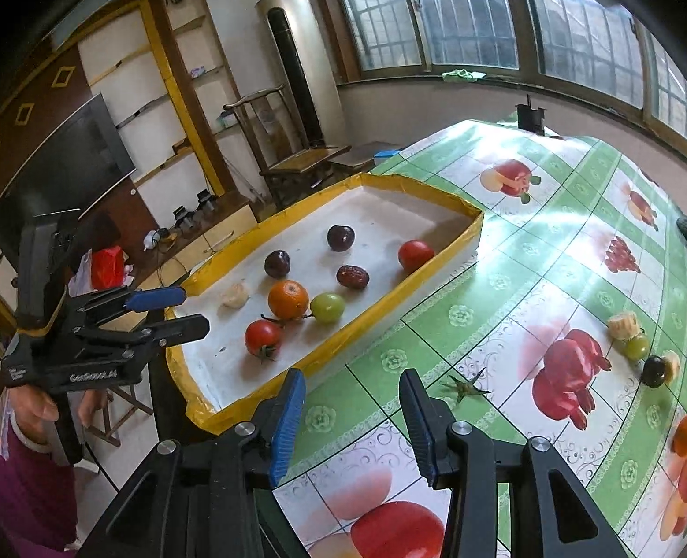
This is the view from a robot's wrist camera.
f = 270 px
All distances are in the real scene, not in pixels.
line length point (532, 458) to point (276, 136) ... 188.2 cm.
point (276, 136) distance to camera ... 157.2 cm.
Euclidean distance point (506, 223) to point (306, 338) ... 26.1 cm.
farther from viewpoint point (449, 112) vs point (273, 476) ... Point (449, 112).
measured depth of point (532, 458) ... 5.0 cm.
